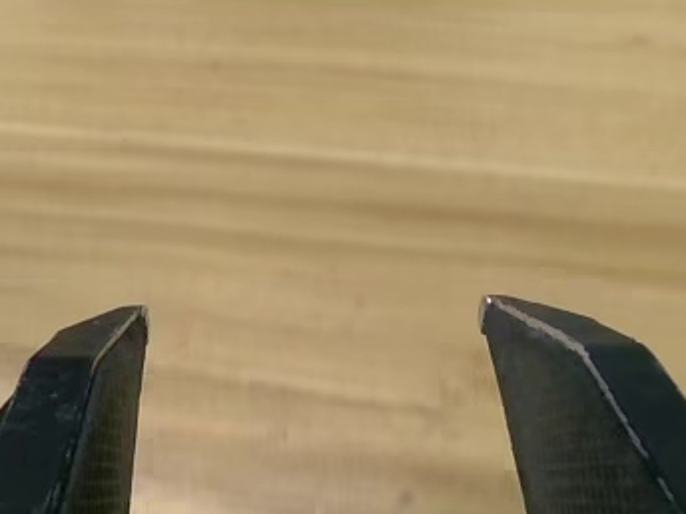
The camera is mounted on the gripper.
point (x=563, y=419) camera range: 8cm
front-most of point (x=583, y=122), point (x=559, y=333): Point (x=559, y=333)
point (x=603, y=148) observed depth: 30cm
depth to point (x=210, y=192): 29cm
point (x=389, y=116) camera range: 31cm
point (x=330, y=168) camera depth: 29cm
